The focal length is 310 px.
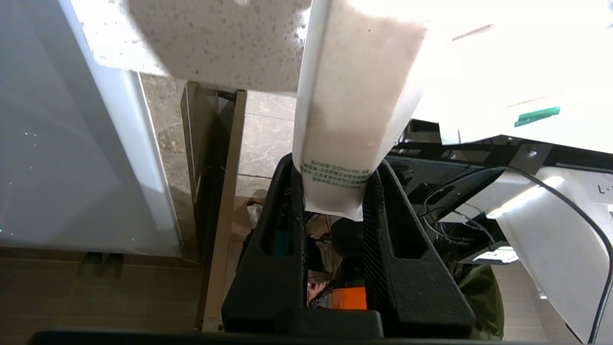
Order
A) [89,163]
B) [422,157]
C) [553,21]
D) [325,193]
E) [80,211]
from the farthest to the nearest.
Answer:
[80,211] → [89,163] → [422,157] → [553,21] → [325,193]

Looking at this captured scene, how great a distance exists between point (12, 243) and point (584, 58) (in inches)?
48.17

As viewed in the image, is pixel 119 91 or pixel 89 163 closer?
pixel 119 91

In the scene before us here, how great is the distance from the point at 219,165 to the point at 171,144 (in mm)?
553

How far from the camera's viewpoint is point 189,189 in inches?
27.31

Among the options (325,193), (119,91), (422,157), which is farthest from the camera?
(119,91)

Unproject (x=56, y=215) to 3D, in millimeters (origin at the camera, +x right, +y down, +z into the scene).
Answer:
(-619, 96, 750)

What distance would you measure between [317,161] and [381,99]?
32 mm

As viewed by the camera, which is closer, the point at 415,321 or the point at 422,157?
the point at 415,321

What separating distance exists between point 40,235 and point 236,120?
2.019ft

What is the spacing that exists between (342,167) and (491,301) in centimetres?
135.7

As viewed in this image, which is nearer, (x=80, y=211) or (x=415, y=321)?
(x=415, y=321)

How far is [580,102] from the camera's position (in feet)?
0.833

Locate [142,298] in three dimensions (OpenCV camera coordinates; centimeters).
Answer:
(-50.9, 37.0, 93.4)

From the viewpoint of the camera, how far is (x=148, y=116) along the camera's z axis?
1.619 ft

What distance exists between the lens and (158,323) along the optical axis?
917 millimetres

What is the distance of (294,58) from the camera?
0.213m

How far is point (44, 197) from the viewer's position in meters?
0.680

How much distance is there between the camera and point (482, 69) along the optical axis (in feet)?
0.750

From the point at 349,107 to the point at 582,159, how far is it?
0.499 m

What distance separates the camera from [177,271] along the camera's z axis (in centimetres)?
100.6

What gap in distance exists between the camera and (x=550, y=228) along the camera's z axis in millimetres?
420

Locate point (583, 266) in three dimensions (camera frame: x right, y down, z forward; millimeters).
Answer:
(333, 110, 382)
